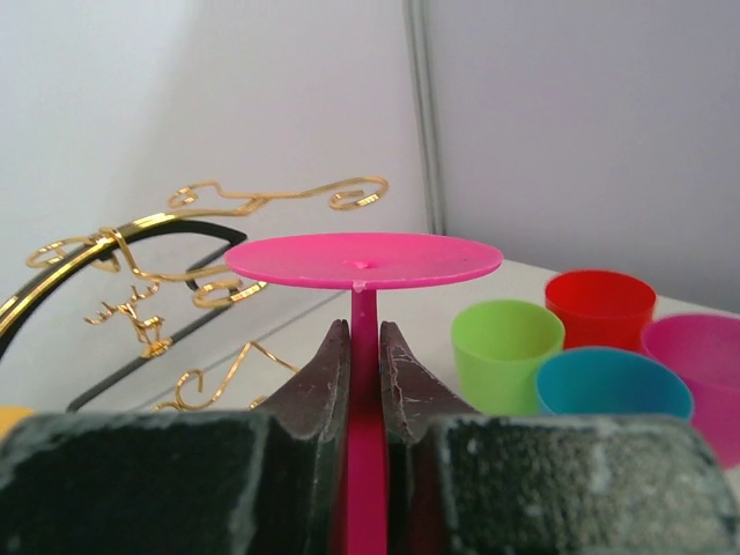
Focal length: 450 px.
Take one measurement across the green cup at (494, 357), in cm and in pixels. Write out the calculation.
Real size ≈ 6.7 cm
Endpoints: (454, 357), (550, 357)
Size in the image = 550 - 454 = 96 px
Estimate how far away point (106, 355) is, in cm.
57.3
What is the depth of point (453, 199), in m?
0.899
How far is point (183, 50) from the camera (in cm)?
54.5
